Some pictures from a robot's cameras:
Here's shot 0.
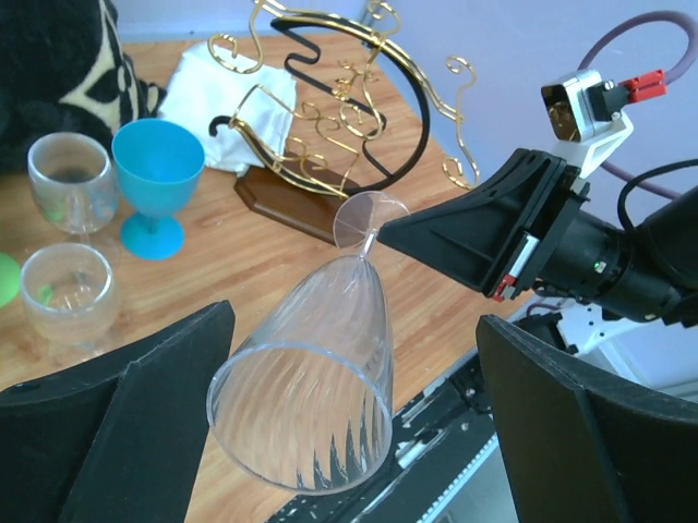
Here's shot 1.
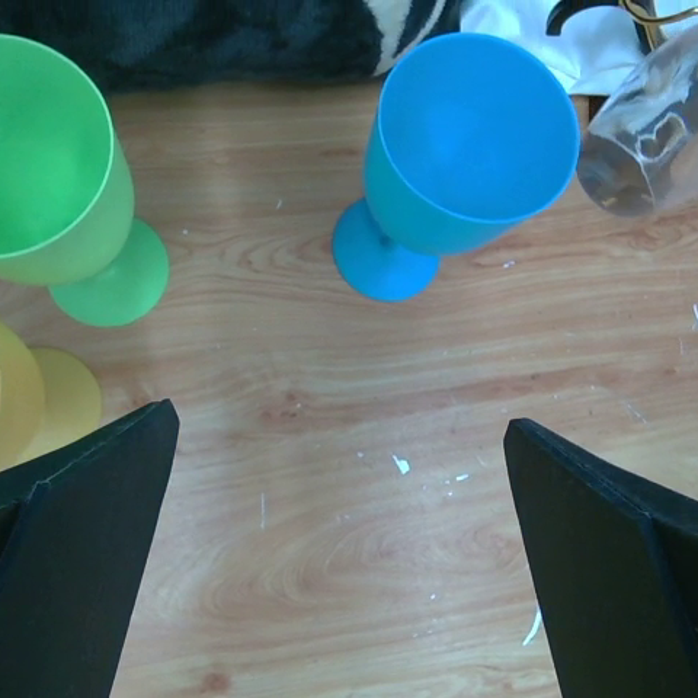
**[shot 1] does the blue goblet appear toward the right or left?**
Right.

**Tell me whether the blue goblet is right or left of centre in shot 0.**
Left.

